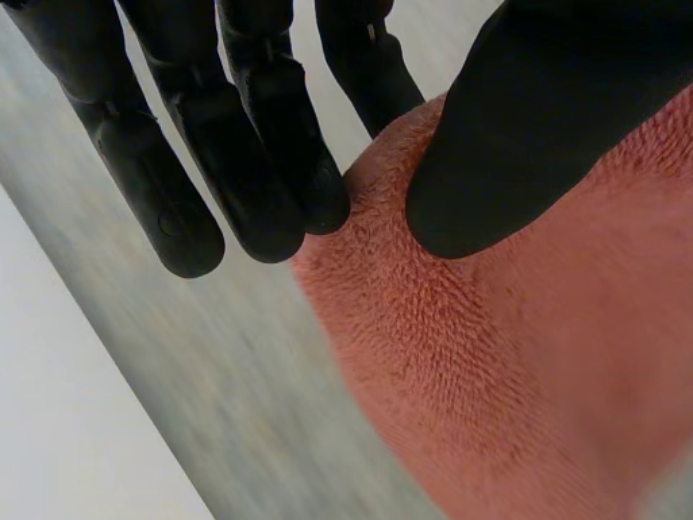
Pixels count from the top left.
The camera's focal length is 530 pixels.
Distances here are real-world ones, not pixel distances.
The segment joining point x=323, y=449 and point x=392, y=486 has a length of 3 in.
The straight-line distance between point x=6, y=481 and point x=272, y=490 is 9 in.
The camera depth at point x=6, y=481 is 18 in.
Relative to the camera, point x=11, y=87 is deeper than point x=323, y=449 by 5 in.
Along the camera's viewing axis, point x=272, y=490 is 20 in out.
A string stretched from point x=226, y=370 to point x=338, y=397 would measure 5 in.
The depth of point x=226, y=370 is 21 in.
